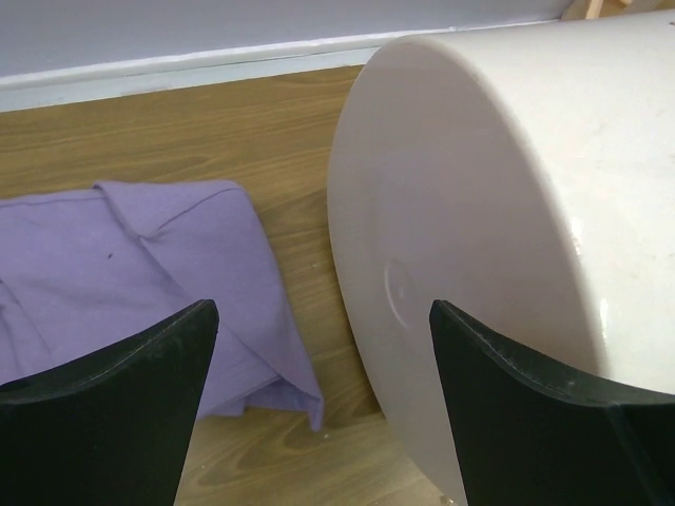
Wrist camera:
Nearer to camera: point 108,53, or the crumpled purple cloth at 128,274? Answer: The crumpled purple cloth at 128,274 is in front.
